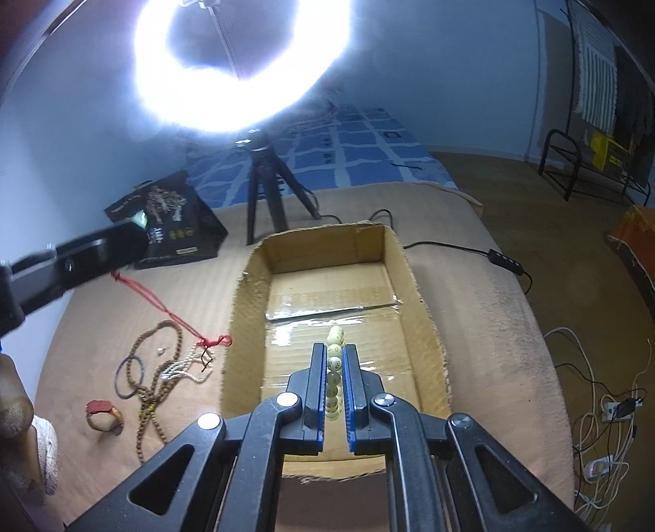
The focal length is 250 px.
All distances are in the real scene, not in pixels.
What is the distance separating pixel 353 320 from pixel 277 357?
0.306 feet

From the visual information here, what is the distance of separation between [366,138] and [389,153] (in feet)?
0.62

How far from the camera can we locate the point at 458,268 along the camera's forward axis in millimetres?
316

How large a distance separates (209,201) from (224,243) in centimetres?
24.8

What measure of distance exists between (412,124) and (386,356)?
1.56 meters

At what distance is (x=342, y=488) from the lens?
6.66 inches

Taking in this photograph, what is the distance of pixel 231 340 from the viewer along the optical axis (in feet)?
0.71

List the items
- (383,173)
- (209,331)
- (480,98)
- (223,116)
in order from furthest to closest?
(480,98), (383,173), (209,331), (223,116)

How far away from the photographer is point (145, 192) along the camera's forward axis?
1.056 feet

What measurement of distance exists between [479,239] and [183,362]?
1.537 ft

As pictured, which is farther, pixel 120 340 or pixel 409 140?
pixel 409 140

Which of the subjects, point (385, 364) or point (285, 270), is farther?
point (285, 270)

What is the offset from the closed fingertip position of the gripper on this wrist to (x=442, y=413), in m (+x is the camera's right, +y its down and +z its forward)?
(0.083, 0.060, 0.028)

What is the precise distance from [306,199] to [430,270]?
0.22m

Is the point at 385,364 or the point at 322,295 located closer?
the point at 385,364

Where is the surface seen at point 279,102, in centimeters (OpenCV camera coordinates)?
(-5.4, -19.6, 21.6)

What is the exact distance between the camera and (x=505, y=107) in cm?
104.6

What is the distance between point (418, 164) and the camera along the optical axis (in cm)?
56.6

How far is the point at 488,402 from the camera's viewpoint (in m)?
0.20

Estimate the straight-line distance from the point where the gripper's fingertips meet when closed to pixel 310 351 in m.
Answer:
0.14

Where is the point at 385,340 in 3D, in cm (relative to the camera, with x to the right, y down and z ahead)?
(5.8, 6.0, 25.8)

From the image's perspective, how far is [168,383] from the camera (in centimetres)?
25.3

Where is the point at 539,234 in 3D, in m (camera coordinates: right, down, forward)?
(0.919, -0.218, 0.804)

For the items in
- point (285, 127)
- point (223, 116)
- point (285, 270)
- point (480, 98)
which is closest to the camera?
point (223, 116)

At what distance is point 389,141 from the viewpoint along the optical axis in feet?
2.35

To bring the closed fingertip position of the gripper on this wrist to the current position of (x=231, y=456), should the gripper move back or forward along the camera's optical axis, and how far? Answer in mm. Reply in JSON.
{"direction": "back", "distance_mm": 70}

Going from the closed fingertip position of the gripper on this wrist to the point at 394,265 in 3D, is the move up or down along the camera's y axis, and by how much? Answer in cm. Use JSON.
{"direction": "up", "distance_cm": 5.8}
